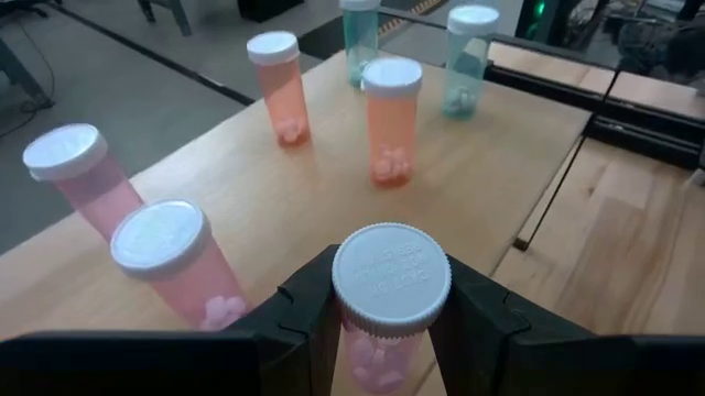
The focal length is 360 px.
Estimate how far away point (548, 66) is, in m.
0.54
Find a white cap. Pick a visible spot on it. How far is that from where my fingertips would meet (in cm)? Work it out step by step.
Where the fingertips would meet: pixel (388, 263), depth ≈ 11.0 cm
White cap: pixel (392, 274), depth ≈ 8.0 cm
Ahead = object depth - fingertip depth = 8.0 - 11.0 = -3.0 cm
Right of the fingertips ≈ -0.2 cm
Down from the fingertips ≈ -0.3 cm
Distance = √(ahead² + right² + down²) = √((-3.0)² + (-0.2)² + (-0.3)²) = 3.0 cm
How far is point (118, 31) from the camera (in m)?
2.92
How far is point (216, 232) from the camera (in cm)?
17.9
